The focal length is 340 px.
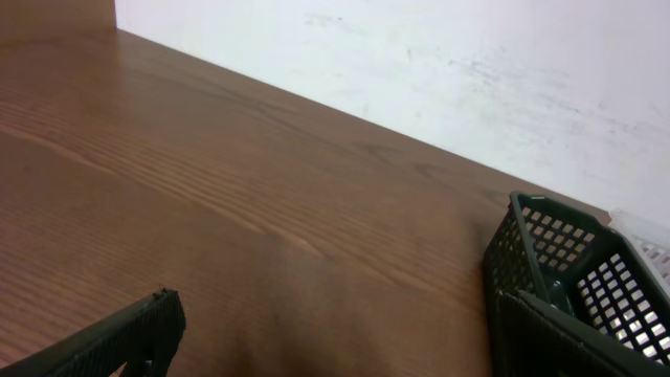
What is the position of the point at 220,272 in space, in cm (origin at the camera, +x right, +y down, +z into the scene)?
(-9.8, 7.0, 28.3)

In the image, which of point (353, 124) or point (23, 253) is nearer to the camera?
point (23, 253)

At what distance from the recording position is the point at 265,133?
47.7 centimetres

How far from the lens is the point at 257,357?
0.238 metres

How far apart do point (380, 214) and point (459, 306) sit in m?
0.134

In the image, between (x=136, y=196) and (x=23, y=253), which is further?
(x=136, y=196)

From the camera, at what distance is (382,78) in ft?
1.831

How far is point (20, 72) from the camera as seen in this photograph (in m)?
0.426

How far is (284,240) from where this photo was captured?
33.1 cm

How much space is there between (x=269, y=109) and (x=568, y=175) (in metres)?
0.520

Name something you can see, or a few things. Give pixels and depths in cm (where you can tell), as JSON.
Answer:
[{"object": "black container", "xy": [544, 261]}, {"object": "white wall", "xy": [472, 63], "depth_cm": 51.7}]

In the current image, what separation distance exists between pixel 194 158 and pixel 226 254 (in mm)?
148

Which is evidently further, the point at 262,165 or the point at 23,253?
the point at 262,165

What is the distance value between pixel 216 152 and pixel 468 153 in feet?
1.389

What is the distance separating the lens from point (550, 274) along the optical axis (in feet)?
1.286

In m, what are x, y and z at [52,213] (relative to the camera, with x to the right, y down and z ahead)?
(-0.239, 0.020, 0.282)

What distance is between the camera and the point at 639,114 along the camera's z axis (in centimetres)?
51.0

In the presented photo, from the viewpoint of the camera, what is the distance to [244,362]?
0.233 m
